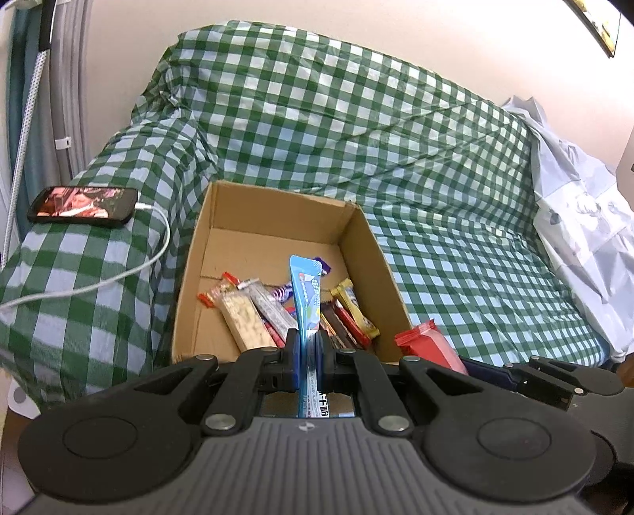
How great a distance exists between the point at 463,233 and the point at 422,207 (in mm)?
175

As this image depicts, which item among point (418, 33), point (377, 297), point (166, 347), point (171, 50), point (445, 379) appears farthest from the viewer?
point (418, 33)

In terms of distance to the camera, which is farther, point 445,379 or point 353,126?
point 353,126

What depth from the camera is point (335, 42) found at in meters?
0.615

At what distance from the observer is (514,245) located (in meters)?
0.906

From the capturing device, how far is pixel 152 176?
0.424 m

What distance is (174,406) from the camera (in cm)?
6.1

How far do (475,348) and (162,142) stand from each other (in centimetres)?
75.9

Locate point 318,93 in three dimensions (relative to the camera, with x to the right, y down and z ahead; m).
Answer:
(0.026, -0.441, 0.670)

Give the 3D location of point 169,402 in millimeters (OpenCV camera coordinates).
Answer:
(-35, 35, 62)

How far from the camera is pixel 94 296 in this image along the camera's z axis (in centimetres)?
24.5

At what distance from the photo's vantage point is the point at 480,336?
1.796 feet

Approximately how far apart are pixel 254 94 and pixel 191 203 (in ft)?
1.035

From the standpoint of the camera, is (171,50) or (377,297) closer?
(377,297)

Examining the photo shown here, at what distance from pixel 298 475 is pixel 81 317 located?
0.285m

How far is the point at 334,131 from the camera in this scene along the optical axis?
721mm

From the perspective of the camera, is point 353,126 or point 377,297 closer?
point 377,297

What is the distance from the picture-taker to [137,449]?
43mm

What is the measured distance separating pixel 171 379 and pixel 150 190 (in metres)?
0.422

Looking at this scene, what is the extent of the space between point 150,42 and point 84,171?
604 millimetres

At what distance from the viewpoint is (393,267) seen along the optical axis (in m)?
0.655

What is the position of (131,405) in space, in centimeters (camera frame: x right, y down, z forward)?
(-4.4, 3.5, 5.7)

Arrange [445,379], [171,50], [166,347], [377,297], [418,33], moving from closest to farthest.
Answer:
1. [445,379]
2. [166,347]
3. [377,297]
4. [171,50]
5. [418,33]
